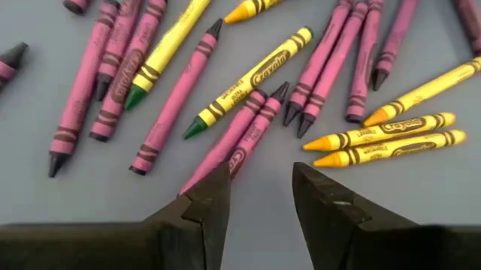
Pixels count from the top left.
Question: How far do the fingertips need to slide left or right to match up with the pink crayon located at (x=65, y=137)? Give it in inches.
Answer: Left 3.6 in.

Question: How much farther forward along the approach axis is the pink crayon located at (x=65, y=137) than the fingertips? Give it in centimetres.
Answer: 1.0 cm.

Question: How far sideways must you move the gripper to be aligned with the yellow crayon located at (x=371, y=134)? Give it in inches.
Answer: Right 2.5 in.

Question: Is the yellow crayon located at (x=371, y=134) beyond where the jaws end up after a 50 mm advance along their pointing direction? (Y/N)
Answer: N.

